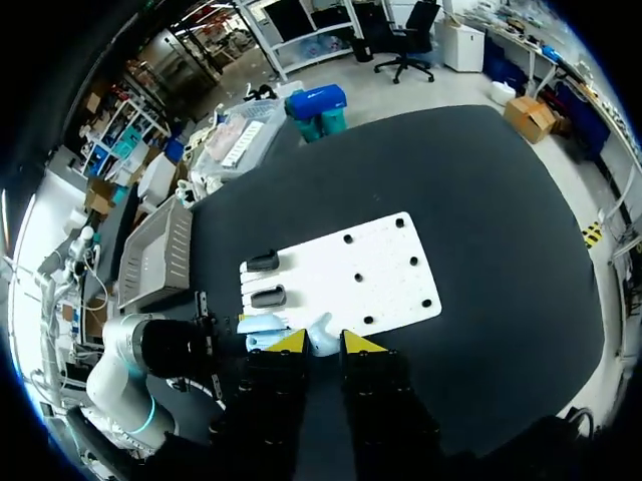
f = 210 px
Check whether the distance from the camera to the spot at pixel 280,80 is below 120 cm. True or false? false
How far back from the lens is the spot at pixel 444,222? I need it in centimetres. approx. 28.5 cm
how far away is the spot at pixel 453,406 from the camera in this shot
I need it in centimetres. approx. 19.5 cm
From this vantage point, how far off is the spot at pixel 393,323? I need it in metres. approx. 0.258 m
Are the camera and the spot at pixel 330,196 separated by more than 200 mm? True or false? true
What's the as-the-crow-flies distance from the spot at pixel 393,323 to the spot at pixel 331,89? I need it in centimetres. approx. 135.8 cm
